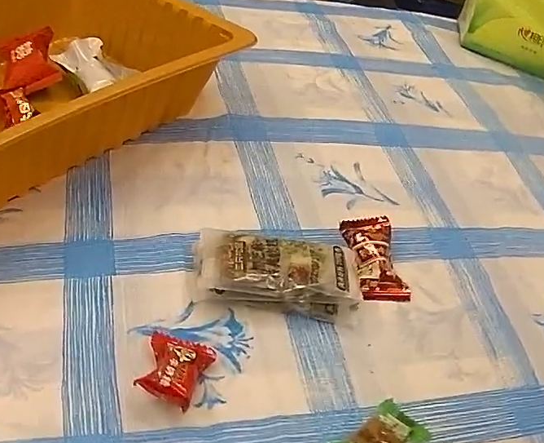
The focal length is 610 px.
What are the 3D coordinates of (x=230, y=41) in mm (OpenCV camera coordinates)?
(-26, -121, 394)

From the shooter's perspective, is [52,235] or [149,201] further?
[149,201]

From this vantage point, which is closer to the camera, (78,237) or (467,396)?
(467,396)

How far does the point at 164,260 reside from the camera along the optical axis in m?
0.327

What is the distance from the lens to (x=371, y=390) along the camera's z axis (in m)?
0.287

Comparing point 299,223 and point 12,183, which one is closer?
point 12,183

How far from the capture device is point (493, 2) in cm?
58.5

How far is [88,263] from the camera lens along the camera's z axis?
31.7 centimetres

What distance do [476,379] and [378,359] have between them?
0.186 feet

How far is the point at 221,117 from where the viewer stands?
0.437 meters

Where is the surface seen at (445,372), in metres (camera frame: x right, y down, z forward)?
(0.092, 0.077, 0.303)

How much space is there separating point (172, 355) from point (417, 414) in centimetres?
12.3

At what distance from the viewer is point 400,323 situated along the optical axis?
1.057ft

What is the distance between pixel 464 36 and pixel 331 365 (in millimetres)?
461

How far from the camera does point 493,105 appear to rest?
538 mm

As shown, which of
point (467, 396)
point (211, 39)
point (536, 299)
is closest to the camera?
point (467, 396)

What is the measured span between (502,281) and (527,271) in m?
0.026

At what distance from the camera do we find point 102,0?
47.0 cm

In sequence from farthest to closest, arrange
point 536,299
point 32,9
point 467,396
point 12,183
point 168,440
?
point 32,9 > point 536,299 > point 12,183 > point 467,396 > point 168,440

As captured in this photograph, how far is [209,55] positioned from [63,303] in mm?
180

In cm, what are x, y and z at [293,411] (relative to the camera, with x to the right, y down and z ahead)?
(1.0, 8.7, 27.1)

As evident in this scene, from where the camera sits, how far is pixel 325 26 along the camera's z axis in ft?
1.946
